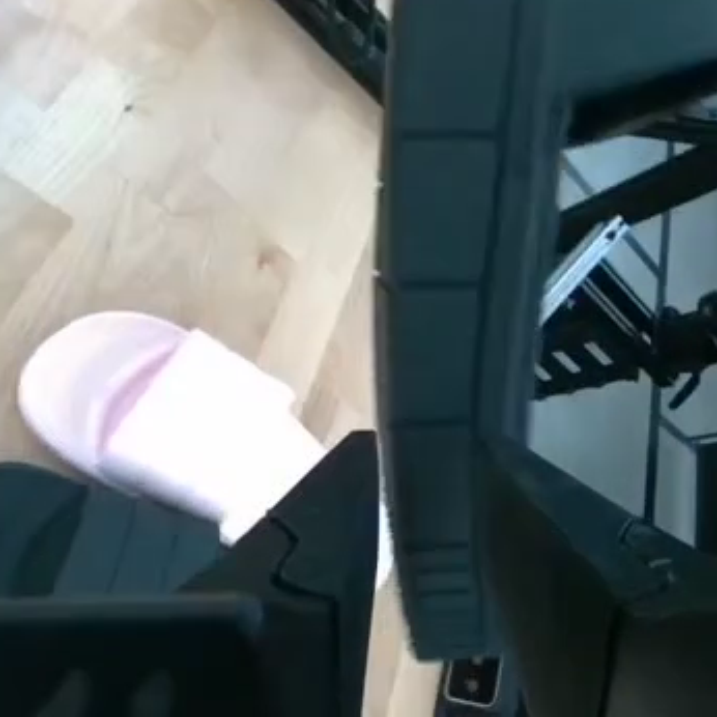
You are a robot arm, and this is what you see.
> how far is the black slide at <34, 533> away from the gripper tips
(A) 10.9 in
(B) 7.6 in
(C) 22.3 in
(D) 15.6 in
(A)
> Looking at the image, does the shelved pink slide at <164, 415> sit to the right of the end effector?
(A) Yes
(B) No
(B)
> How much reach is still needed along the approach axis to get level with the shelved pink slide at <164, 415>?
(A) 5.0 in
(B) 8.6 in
(B)
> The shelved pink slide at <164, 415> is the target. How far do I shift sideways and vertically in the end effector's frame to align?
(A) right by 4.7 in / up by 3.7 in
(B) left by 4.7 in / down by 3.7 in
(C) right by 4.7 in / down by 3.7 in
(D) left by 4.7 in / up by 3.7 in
(B)
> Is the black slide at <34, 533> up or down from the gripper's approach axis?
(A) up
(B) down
(B)
